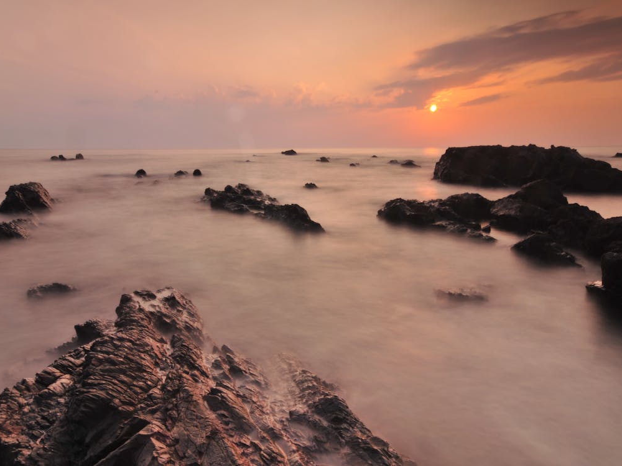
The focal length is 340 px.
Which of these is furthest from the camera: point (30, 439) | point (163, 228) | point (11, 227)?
point (163, 228)

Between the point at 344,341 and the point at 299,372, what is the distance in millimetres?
1586

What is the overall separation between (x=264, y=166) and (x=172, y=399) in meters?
50.8

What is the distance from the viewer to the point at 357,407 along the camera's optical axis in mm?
4974

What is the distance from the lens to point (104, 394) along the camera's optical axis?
10.6ft

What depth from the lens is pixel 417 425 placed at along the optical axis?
4660 mm

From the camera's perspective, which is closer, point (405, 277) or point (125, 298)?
point (125, 298)

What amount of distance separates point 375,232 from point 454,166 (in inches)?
915

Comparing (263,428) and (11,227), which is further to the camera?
(11,227)

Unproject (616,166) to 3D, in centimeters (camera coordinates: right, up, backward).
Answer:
(4741, 1027, -5290)

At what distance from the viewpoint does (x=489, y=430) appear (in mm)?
4631

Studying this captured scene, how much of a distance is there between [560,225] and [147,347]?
15.5 metres

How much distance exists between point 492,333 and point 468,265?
4719 millimetres

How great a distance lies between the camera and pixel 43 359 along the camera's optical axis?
18.4 feet

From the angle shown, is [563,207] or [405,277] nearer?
[405,277]

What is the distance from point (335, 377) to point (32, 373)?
4.86m

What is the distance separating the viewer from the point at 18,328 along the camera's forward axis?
6.51 m

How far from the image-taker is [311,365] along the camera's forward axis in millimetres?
5923

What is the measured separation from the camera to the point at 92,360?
3643 mm

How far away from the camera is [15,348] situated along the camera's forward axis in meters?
5.91

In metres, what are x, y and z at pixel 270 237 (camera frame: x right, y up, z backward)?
(-1.73, -0.20, -14.12)

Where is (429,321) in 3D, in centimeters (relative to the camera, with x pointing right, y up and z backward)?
(270, -203, -771)

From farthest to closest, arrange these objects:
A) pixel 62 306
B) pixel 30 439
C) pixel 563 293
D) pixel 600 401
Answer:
pixel 563 293 > pixel 62 306 > pixel 600 401 > pixel 30 439
